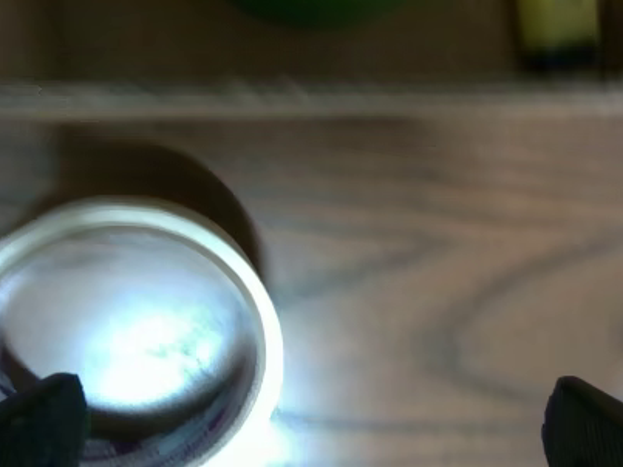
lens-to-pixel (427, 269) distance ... 19cm.
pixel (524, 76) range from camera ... 18cm.
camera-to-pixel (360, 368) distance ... 19cm.
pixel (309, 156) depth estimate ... 17cm.
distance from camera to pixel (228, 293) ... 16cm.
